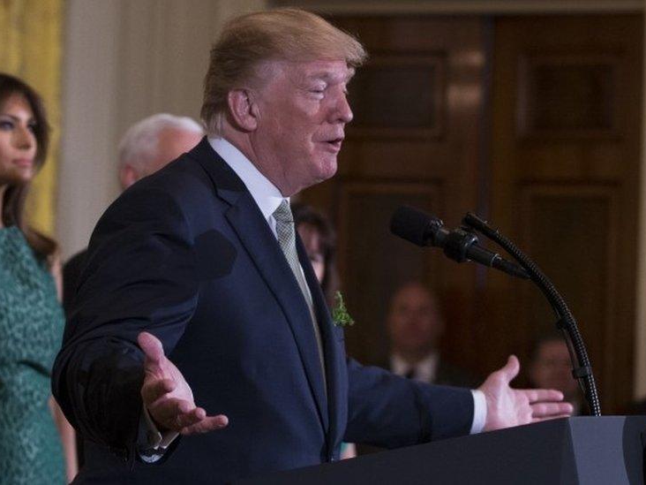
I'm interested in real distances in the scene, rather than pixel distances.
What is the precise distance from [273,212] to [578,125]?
307 inches

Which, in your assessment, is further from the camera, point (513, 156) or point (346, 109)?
point (513, 156)

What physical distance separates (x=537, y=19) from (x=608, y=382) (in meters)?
1.72

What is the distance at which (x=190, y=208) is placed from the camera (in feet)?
12.6

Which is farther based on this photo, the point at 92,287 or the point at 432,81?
the point at 432,81

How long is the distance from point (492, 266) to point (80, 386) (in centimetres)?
87

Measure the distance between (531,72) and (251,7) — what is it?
1428 mm

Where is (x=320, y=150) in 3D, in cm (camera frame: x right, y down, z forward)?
(0, -15, 421)

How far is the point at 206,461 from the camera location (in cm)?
372

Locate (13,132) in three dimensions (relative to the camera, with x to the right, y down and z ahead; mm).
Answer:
(-763, -270, 6300)

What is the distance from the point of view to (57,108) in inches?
399

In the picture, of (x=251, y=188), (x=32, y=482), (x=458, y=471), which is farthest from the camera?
(x=32, y=482)

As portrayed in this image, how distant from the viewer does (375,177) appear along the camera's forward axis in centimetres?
1221

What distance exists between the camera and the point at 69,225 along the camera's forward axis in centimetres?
1052

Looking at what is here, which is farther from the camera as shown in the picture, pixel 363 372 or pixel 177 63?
pixel 177 63

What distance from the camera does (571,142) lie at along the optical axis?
1189 cm

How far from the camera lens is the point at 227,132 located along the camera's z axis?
4.26 metres

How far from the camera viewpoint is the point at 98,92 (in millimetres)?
10883

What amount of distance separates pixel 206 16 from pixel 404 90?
3.94 feet

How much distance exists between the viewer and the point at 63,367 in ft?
11.3

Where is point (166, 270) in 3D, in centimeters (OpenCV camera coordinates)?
(-22, 4, 362)

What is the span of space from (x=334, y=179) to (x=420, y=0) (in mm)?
967

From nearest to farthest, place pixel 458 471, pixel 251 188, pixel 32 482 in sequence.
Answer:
pixel 458 471, pixel 251 188, pixel 32 482
